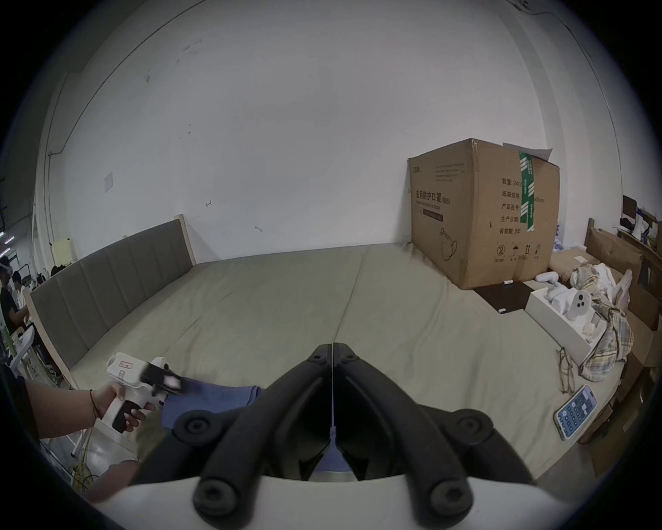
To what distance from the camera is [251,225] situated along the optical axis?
3.744ft

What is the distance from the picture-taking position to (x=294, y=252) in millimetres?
1169

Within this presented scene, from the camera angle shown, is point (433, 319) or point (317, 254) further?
point (317, 254)

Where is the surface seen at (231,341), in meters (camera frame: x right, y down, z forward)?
(-0.271, 0.207, 0.465)

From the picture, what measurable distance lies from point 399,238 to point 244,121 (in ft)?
3.909

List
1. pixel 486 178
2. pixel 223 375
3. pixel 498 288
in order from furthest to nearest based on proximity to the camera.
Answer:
1. pixel 498 288
2. pixel 486 178
3. pixel 223 375

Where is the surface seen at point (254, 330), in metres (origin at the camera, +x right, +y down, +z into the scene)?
(-0.215, 0.184, 0.508)

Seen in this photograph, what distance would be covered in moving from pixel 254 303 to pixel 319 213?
0.667m

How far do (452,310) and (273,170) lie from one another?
1095 millimetres

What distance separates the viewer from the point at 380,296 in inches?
23.98

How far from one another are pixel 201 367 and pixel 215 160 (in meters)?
1.170

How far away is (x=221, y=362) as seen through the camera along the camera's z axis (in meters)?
0.390

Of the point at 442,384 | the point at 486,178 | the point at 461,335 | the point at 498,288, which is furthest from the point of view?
the point at 498,288

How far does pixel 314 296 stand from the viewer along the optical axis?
650 mm

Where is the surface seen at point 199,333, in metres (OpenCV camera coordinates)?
(-0.408, 0.211, 0.497)

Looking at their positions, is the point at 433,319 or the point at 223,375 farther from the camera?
the point at 433,319

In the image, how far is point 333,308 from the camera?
1.893ft

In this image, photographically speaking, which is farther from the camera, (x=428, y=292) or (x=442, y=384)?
(x=428, y=292)

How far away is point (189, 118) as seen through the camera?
2.780 feet

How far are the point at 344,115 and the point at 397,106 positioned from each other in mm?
315

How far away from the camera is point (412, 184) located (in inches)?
38.70

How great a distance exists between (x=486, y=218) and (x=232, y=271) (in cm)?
114.3

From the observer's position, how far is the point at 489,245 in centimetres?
50.9
